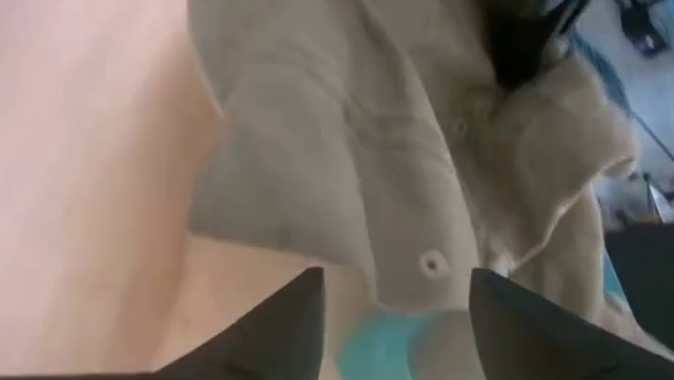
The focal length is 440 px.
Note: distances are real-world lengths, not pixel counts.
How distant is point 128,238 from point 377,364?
137 mm

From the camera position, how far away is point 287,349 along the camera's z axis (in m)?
0.068

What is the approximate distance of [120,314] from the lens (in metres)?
0.194

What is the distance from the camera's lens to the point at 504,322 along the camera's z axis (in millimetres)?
82

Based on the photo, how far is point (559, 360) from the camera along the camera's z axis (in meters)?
0.064

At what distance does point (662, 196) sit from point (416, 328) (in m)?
3.305

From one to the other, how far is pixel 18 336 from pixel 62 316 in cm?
1.5

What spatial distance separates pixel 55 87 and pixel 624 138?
0.241m

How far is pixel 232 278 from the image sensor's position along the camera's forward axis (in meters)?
0.228

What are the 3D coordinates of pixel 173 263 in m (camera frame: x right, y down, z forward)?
(-0.078, 0.036, 0.213)

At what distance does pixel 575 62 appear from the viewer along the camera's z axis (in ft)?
0.571

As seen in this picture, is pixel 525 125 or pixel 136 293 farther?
pixel 136 293

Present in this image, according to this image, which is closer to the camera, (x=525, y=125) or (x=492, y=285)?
(x=492, y=285)

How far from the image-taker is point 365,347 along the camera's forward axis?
0.236m

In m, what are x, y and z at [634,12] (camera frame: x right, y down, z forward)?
(2.494, -1.485, 3.546)

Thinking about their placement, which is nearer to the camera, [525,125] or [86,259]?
[525,125]

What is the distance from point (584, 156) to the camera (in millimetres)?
158
